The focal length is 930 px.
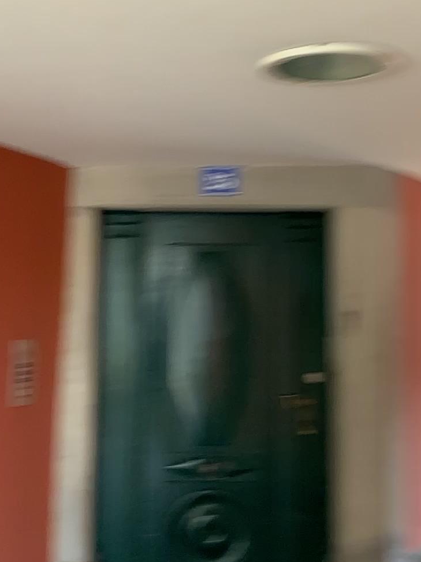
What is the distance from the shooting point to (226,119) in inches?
127

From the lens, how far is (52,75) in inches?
104

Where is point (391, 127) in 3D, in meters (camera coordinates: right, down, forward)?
(0.66, -0.56, 3.41)

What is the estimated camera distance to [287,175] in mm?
4200

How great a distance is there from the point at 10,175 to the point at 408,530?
95.8 inches

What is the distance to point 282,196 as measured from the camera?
14.3 ft

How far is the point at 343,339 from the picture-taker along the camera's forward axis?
4236 millimetres

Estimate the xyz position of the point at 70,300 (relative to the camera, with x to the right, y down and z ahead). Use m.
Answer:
(-0.64, 0.09, 4.23)

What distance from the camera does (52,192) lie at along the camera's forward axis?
13.3ft

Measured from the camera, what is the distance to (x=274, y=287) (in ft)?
14.5

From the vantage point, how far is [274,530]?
173 inches

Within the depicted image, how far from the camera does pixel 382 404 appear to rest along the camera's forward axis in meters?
4.24

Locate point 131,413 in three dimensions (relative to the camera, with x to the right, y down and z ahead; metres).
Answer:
(-0.37, 0.62, 4.40)
